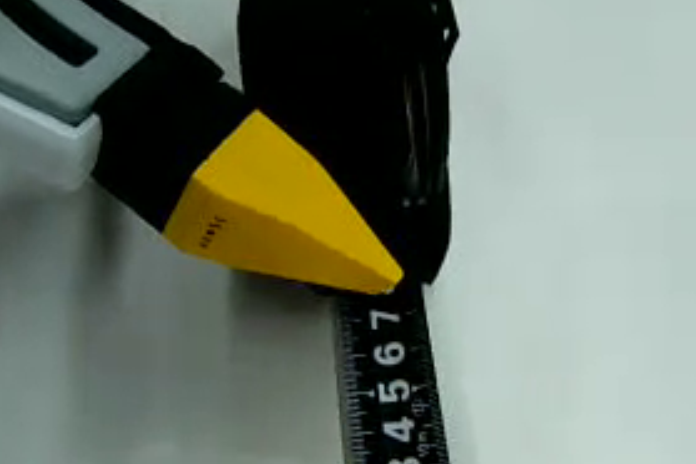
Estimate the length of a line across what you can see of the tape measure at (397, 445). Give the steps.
Real size ~ 2.2 cm
Edges: (348, 452), (445, 440)
Size in the image = sqrt((445 - 348)**2 + (452 - 440)**2) = 98 px
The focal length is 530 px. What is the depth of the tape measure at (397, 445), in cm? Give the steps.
Depth = focal length * real size / size in the image = 530 * 2.2 / 98 = 11.9 cm
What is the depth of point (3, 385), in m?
0.144
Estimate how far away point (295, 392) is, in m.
0.142
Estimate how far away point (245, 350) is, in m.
0.147
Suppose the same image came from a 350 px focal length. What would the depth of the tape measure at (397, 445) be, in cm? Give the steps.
Depth = focal length * real size / size in the image = 350 * 2.2 / 98 = 7.9 cm
